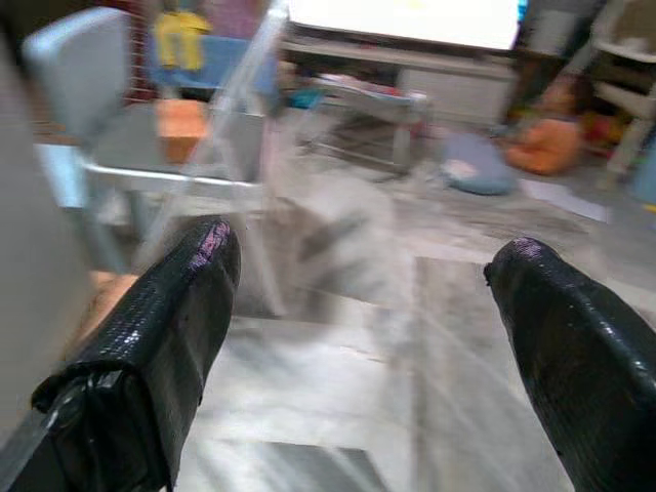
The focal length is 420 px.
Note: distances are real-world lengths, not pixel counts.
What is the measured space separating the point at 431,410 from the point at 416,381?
0.075 metres

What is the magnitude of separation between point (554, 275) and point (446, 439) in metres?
0.948

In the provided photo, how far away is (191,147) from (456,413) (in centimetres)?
84.1

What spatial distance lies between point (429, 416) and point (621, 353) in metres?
0.969

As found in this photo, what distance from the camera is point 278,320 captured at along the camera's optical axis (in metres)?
1.109

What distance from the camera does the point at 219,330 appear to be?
3.33 inches

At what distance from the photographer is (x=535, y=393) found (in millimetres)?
83

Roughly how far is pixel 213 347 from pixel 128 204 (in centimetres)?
127.8

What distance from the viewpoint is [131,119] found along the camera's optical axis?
1.028 metres

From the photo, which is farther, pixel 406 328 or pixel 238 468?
pixel 406 328

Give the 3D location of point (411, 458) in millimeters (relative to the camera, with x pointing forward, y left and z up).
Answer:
(863, -176, -453)

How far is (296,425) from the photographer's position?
89.3cm

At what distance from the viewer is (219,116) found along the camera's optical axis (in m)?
0.773

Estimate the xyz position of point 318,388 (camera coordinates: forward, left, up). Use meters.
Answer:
(0.962, 0.021, -0.341)

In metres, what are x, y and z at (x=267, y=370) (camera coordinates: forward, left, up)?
(0.987, 0.144, -0.306)

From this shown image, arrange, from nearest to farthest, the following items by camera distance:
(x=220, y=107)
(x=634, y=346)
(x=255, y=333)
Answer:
(x=634, y=346), (x=220, y=107), (x=255, y=333)

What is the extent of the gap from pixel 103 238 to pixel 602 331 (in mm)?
1121

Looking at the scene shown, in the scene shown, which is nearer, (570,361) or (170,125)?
(570,361)

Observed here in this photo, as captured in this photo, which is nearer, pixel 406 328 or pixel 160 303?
pixel 160 303

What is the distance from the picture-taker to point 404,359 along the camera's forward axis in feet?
3.439

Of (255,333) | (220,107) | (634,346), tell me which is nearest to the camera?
(634,346)

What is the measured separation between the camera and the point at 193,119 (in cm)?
94.3

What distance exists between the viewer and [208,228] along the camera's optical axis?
0.096 meters
